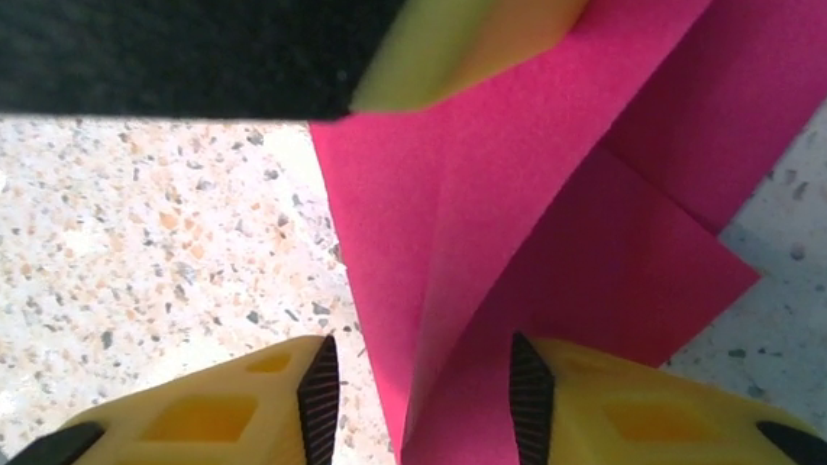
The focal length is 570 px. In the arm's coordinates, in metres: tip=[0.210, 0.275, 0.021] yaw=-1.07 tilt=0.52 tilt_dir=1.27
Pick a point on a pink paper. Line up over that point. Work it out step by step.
Pink paper: at (724, 105)
Going straight down, the gripper lands at: (436, 350)
Offset right in the picture ≈ 0.044 m
Offset up in the picture ≈ 0.042 m
Picture right, in the arm's axes = (cos(yaw), sin(yaw)) = (cos(-1.07), sin(-1.07)) = (0.480, -0.877)
Picture up, in the arm's axes = (-sin(yaw), cos(yaw)) = (0.877, 0.480)
Move = offset right × picture right + offset up × picture up = 0.044 × (0.480, -0.877) + 0.042 × (0.877, 0.480) = (0.058, -0.018) m
Goal = tip + move = (0.210, 0.275) + (0.058, -0.018) = (0.268, 0.257) m
Distance to move = √(0.058² + (-0.018)²) = 0.061 m
Lined up before the move (within 0.02 m)? 0.061 ≥ 0.02, so no
